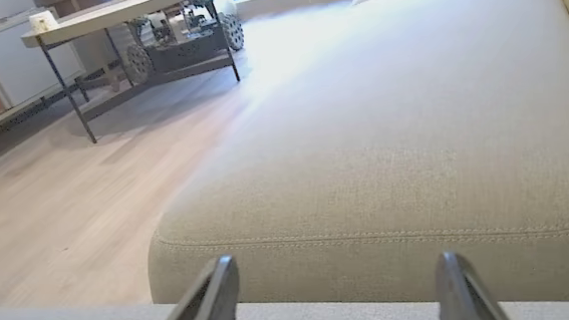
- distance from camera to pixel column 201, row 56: 2.98 metres
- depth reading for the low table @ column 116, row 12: 2.04 metres
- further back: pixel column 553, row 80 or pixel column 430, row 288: pixel column 553, row 80
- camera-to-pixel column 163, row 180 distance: 1.65 metres
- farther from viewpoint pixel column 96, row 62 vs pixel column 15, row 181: pixel column 96, row 62
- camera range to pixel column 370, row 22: 1.18 metres
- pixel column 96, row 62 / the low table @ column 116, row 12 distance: 1.30 metres
